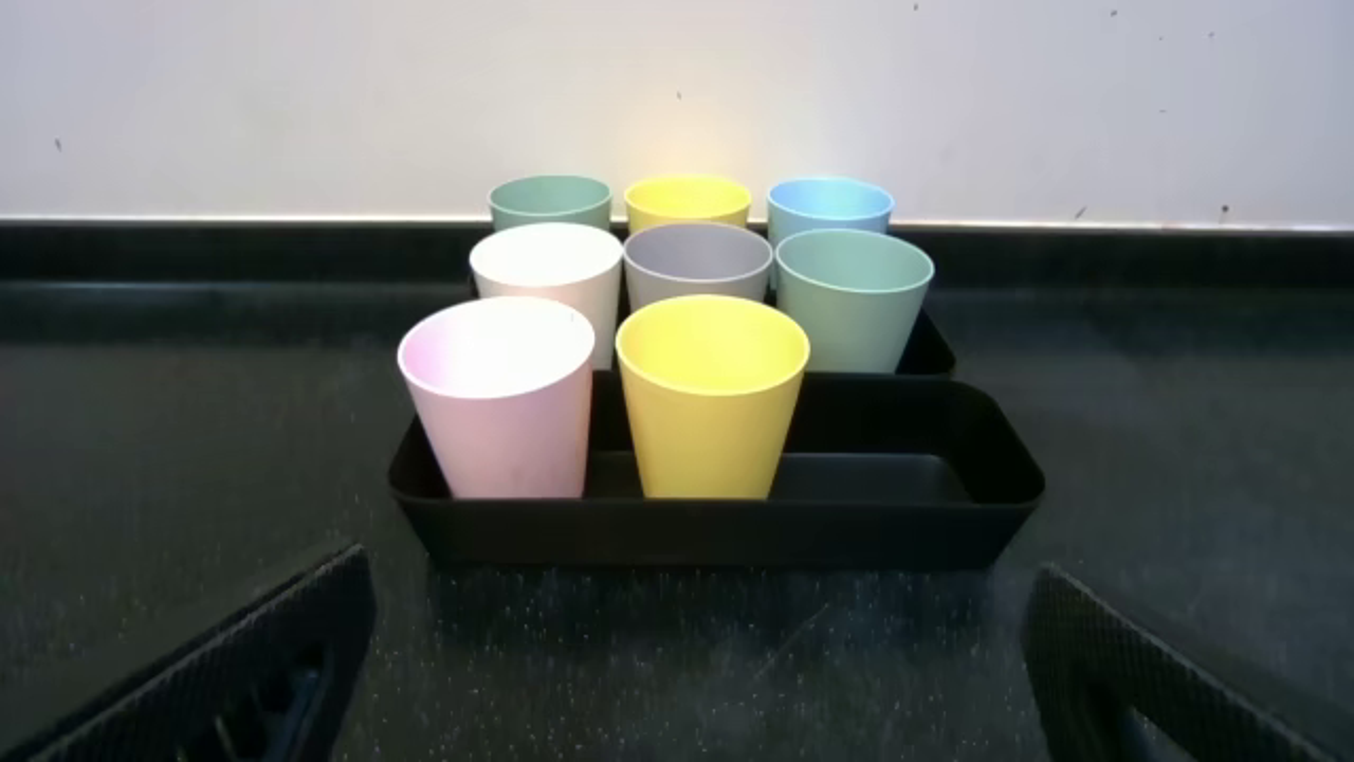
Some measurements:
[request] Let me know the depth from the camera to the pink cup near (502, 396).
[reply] 23.8 centimeters
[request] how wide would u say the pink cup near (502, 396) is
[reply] 6.6 centimeters
